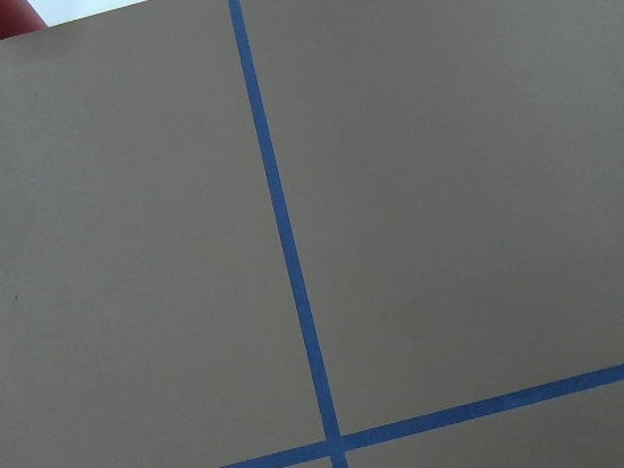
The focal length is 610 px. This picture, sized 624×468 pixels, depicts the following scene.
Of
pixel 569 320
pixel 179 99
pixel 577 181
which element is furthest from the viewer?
pixel 179 99

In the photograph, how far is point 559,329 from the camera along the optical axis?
41.3cm

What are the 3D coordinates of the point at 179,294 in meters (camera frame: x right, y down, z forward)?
(-0.098, 0.044, 0.455)

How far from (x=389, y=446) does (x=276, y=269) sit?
0.478 feet

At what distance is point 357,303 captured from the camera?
1.432 ft

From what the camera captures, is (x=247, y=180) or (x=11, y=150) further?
(x=11, y=150)

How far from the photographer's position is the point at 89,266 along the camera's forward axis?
471 mm

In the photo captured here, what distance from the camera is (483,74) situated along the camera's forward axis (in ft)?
1.587

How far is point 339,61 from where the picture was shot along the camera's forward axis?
0.504m

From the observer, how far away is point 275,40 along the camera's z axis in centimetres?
51.8

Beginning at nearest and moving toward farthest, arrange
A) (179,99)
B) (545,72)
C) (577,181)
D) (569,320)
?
(569,320)
(577,181)
(545,72)
(179,99)

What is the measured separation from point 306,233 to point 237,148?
92 mm

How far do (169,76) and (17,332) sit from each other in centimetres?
23.5

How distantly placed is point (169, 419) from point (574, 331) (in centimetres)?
28.3

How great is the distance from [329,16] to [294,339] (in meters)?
0.273

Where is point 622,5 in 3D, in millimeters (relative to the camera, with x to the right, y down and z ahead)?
(250, -184, 490)

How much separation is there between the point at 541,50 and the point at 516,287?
196 millimetres

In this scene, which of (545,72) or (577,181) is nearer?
(577,181)

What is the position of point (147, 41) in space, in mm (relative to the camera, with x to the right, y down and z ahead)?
(-141, -166, 532)

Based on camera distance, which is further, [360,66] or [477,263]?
[360,66]

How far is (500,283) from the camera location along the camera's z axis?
1.406 feet

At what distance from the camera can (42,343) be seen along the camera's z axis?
45.5cm

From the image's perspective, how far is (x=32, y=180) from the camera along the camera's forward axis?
0.501 metres
